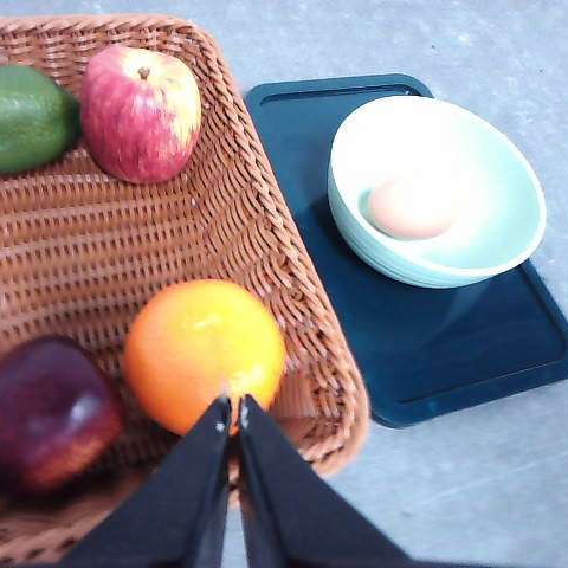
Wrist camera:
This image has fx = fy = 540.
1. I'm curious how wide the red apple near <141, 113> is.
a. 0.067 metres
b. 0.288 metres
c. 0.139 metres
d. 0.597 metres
a.
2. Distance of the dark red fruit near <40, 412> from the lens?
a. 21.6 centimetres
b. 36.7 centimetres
a.
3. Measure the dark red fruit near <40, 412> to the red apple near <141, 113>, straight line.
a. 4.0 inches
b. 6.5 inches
b.
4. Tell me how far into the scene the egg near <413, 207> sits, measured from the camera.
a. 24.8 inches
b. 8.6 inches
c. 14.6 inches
c.
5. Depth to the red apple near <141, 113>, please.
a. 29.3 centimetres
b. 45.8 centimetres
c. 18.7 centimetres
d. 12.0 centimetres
a.
